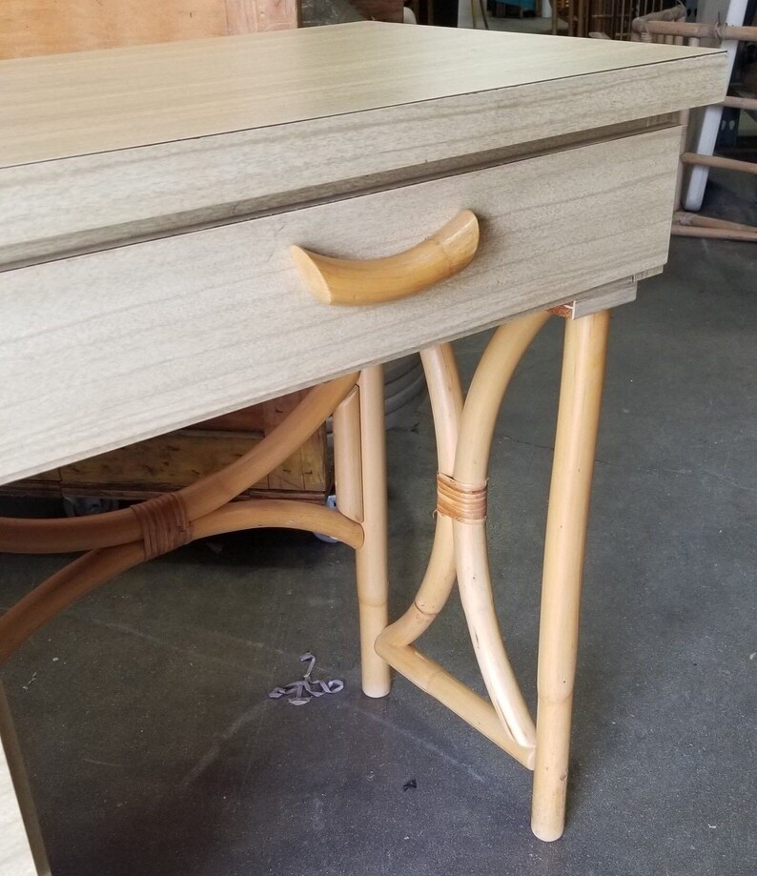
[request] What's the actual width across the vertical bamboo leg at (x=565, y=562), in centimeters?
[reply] 3.6
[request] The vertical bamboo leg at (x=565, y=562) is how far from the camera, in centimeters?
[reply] 146.8
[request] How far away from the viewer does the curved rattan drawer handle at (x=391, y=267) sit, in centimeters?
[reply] 110.4
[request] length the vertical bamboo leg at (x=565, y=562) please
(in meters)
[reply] 0.544
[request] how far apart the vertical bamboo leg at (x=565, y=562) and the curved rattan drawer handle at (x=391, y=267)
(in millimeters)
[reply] 487
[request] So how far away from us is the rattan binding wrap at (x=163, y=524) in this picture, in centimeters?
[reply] 157.5
